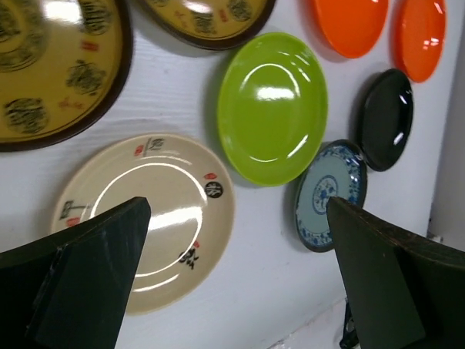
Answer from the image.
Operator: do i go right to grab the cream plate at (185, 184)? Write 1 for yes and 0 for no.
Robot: 0
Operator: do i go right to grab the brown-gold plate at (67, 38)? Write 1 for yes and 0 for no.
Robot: 0
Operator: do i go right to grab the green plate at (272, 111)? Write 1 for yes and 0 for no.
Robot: 1
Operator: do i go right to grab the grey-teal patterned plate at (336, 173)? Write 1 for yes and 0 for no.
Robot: 1
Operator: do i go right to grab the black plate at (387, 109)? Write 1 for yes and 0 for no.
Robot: 1
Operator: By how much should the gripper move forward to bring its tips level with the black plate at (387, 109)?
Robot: 0.270 m
